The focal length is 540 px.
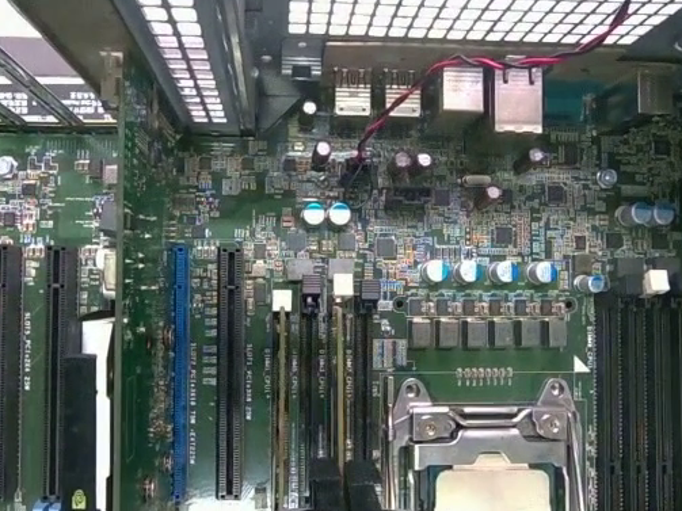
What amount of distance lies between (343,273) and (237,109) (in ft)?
0.23

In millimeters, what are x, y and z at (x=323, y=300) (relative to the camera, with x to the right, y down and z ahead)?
(-7, 16, 196)

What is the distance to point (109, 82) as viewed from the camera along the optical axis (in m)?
0.13

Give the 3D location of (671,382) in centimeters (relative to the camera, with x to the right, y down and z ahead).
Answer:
(12.8, 5.0, 21.3)

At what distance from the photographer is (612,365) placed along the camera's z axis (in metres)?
0.21

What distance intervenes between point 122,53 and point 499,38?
0.374ft

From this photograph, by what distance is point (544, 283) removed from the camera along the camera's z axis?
206 mm

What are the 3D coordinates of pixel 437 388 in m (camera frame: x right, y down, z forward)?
(0.036, 0.050, 0.203)

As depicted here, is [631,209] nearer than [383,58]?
No

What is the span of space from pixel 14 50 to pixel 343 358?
0.459ft

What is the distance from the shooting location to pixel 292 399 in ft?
0.64

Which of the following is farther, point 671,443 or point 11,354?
point 671,443

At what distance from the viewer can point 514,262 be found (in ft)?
0.69

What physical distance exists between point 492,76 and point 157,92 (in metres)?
0.11

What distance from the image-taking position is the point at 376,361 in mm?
202

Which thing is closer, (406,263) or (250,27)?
(250,27)

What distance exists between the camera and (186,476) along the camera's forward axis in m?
0.19

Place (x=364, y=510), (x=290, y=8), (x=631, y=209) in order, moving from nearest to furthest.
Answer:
(x=364, y=510) < (x=290, y=8) < (x=631, y=209)

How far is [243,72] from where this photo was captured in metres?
0.15

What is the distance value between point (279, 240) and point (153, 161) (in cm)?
6.1

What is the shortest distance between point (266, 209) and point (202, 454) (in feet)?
0.31

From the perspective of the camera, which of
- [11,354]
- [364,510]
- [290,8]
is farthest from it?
[11,354]

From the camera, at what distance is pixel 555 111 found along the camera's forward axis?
0.697ft
